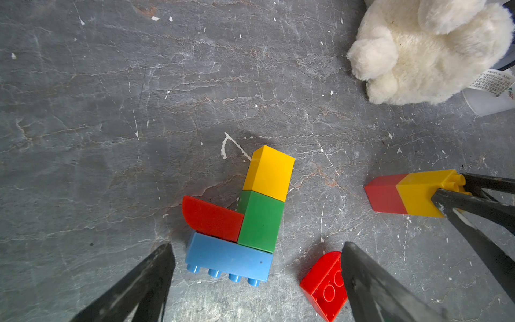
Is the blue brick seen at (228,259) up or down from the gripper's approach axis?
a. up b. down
b
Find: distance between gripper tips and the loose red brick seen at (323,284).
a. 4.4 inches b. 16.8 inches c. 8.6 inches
a
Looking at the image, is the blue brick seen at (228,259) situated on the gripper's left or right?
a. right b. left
b
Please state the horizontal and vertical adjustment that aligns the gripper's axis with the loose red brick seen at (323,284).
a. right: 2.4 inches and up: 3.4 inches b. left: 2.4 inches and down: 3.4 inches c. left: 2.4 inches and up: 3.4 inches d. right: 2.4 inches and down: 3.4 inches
d
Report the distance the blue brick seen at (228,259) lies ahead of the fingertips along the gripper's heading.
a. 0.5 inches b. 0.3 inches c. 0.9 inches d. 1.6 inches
c
